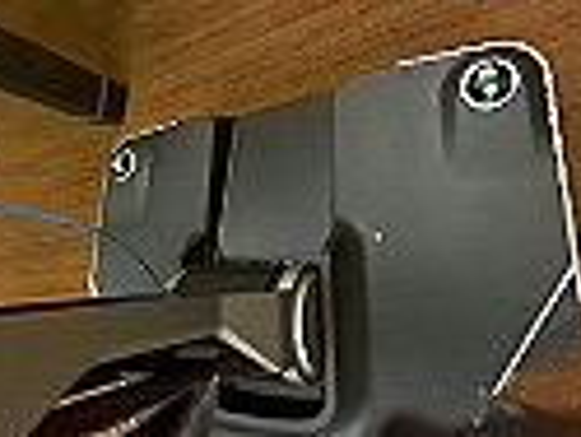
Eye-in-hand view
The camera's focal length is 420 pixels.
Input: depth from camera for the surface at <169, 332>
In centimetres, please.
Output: 27.9 centimeters.
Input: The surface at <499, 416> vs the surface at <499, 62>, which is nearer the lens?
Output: The surface at <499, 416>.
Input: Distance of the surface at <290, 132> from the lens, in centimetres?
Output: 60.7 centimeters.
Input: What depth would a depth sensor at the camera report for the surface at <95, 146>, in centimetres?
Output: 107.8 centimeters.
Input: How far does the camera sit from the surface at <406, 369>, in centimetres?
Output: 42.2 centimeters.
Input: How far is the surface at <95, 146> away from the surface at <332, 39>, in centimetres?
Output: 66.5 centimeters.
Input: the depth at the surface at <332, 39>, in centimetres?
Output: 79.9 centimeters.
